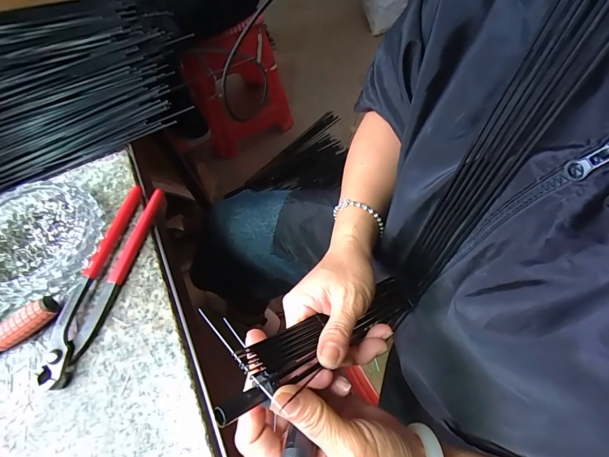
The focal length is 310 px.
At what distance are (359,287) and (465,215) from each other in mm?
96

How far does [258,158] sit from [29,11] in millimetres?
1030

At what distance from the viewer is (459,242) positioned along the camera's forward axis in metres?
0.251

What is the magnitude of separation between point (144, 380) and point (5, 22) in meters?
0.556

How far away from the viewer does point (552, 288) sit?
182 millimetres

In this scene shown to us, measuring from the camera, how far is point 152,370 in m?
0.266

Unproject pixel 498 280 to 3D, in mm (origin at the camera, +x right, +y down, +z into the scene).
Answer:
(125, 33, 202)

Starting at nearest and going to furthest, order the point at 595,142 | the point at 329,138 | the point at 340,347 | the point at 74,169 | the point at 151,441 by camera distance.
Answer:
1. the point at 595,142
2. the point at 340,347
3. the point at 151,441
4. the point at 74,169
5. the point at 329,138

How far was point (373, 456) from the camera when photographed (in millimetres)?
169

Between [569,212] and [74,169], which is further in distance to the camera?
[74,169]

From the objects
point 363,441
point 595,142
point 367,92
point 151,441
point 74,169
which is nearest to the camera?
point 595,142

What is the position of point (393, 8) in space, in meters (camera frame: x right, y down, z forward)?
(0.514, -1.274, 1.825)

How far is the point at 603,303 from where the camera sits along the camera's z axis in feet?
0.506

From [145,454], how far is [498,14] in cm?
37.9

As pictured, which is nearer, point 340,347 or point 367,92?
point 340,347

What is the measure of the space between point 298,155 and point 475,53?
1.212m

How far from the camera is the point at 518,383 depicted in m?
0.184

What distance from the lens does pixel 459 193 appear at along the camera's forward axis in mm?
232

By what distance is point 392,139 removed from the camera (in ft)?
1.078

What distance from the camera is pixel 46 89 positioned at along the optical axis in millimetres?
420

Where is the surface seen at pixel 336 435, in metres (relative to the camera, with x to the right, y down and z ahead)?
(0.018, 0.113, 0.172)

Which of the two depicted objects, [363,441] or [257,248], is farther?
[257,248]

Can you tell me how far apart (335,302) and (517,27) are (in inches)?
7.91
